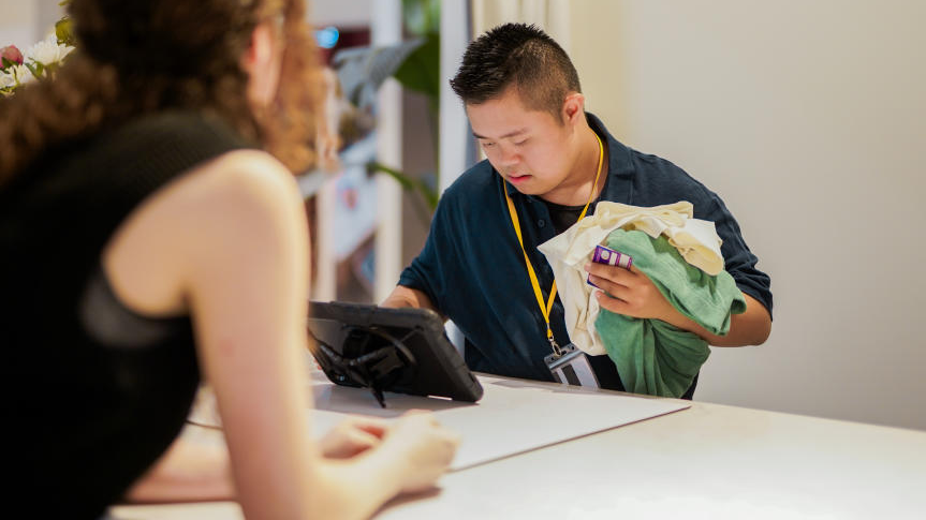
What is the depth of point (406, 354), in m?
1.709
